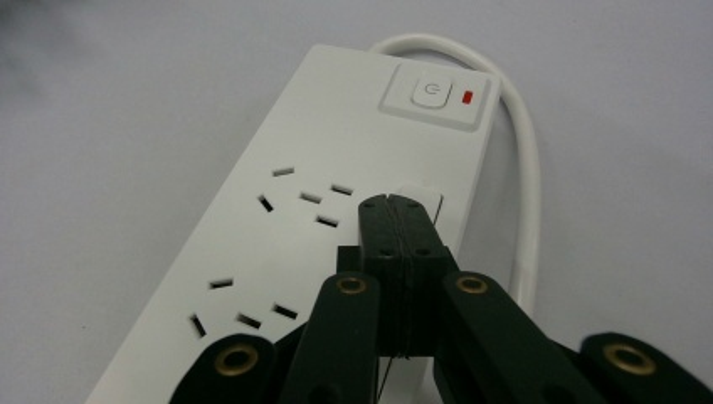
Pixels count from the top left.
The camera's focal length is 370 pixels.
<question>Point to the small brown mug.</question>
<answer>not found</answer>
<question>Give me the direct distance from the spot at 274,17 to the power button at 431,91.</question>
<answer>~0.135 m</answer>
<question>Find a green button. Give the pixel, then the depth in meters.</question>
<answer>not in view</answer>
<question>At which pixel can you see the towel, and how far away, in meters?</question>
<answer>not found</answer>
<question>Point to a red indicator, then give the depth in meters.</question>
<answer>466,98, 0.138 m</answer>
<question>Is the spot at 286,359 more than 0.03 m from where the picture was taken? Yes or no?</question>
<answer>yes</answer>
